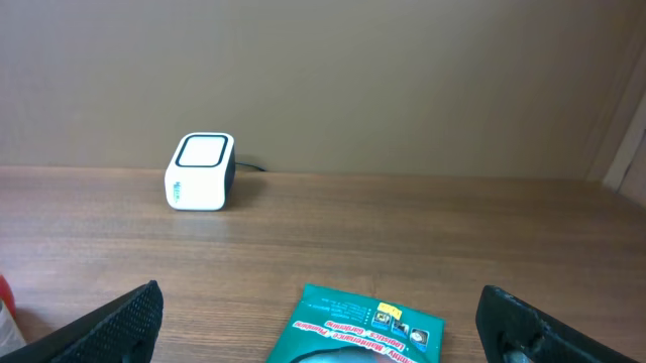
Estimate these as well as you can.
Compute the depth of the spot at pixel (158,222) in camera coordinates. Around 18.7 inches.
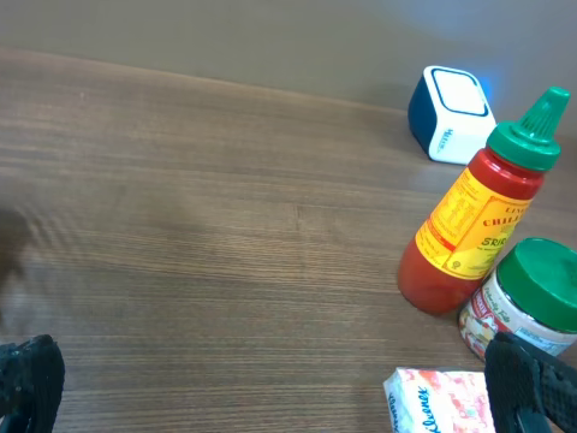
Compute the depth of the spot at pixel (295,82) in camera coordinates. Around 23.5 inches.
